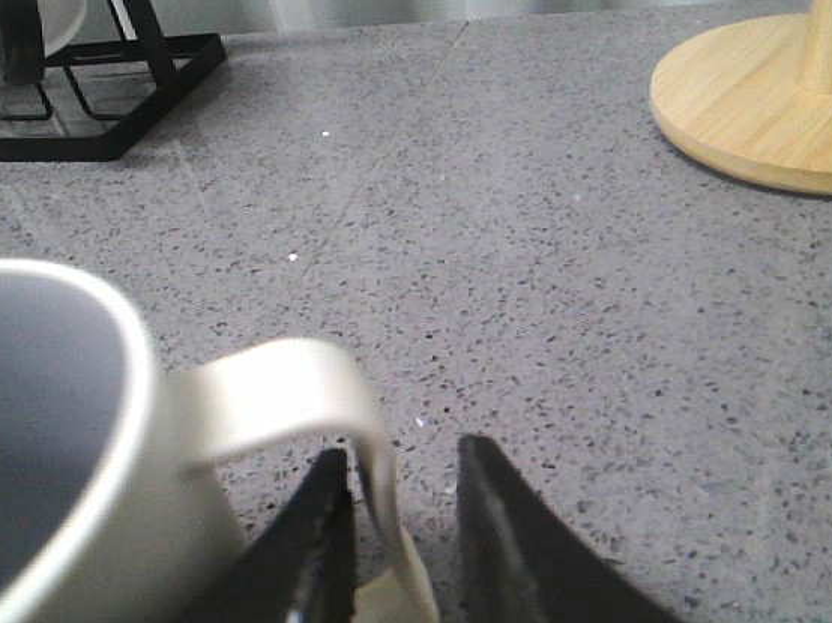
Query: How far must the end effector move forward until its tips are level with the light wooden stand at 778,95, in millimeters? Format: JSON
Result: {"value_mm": 190}
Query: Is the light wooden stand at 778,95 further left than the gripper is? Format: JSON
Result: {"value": false}
